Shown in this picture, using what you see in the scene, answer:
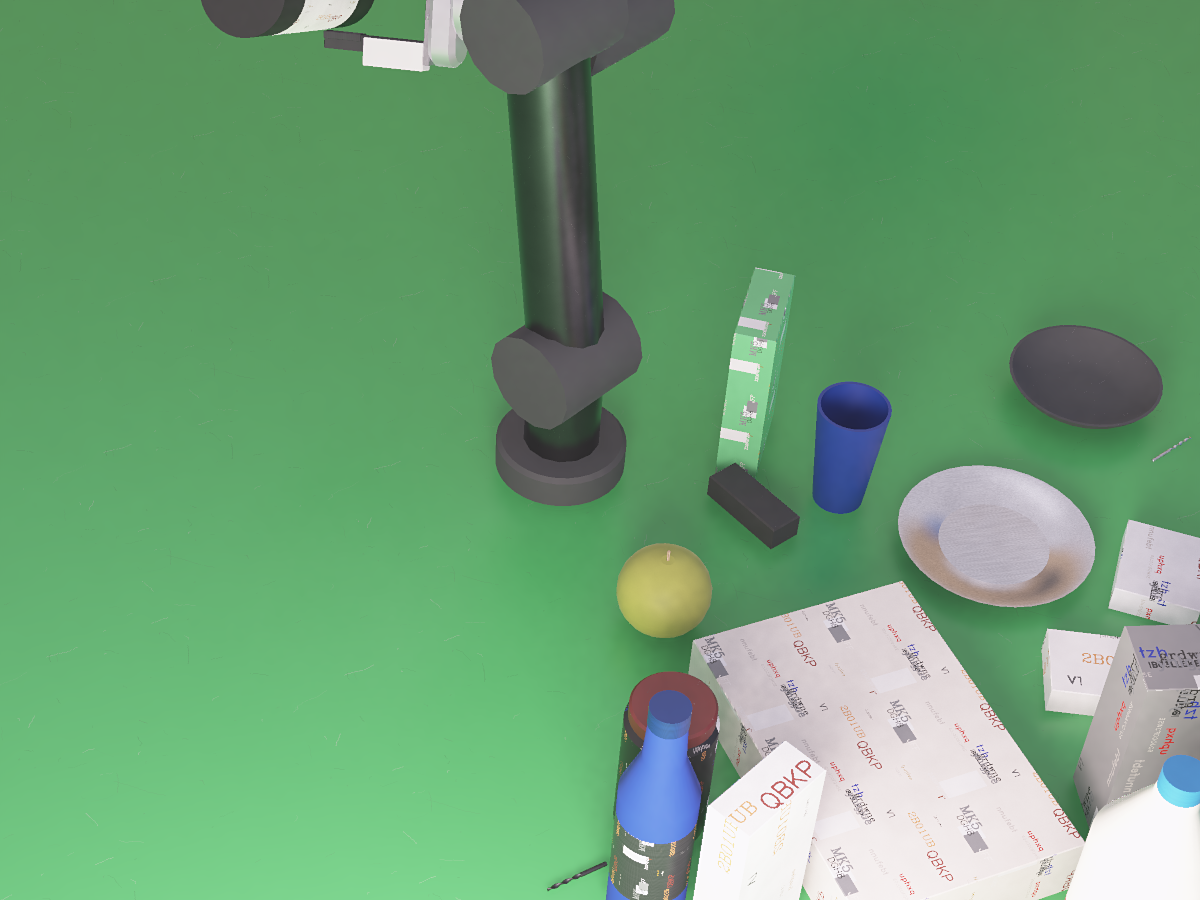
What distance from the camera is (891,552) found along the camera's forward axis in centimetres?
193.7

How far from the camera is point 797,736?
5.588 ft

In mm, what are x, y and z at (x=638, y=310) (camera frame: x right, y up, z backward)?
(38, 139, -2160)

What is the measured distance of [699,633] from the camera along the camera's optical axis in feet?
6.079

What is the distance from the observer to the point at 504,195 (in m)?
2.283

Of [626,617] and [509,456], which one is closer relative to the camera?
[626,617]

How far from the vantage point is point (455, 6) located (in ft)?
5.946

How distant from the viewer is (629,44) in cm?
179.6

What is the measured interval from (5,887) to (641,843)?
0.482 meters

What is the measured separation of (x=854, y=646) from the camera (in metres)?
1.776

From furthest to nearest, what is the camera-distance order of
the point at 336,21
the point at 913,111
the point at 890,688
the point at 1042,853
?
the point at 913,111 > the point at 336,21 > the point at 890,688 > the point at 1042,853

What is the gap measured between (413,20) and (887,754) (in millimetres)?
1185

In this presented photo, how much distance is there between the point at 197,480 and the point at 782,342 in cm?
54.0

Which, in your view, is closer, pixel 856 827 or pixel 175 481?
pixel 856 827

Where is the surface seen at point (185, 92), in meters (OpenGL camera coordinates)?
(-0.454, 0.392, -2.383)

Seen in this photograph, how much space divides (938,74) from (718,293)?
49.7 cm

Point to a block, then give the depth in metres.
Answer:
(753,505), 1.934 metres

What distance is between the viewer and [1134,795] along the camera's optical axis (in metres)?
1.415
